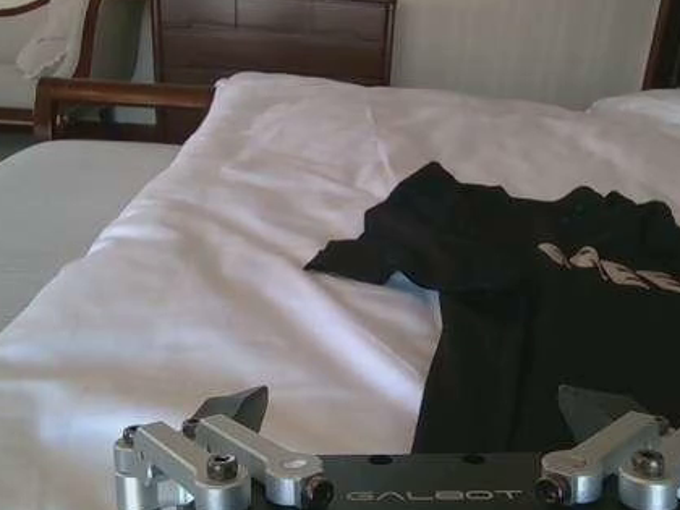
Of the spot at pixel (641,321) and the spot at pixel (138,104), the one sitting further away is the spot at pixel (138,104).
Of the two, the spot at pixel (165,149) and the spot at pixel (324,115), the farther is the spot at pixel (165,149).
The estimated distance from the spot at pixel (641,321) to the spot at pixel (402,199) is 27.7 cm.
From the viewpoint of this photo, the spot at pixel (402,199) is 66.5 cm away.
Measured in 3D, the distance from the spot at pixel (324,115) to the spot at pixel (520,327) is 80.4 cm.
The spot at pixel (520,327) sits 41.7 cm from the camera.
The range from the camera to the spot at pixel (287,319) is 44.7 cm.
The spot at pixel (138,104) and the spot at pixel (287,319) are 140.6 cm apart.
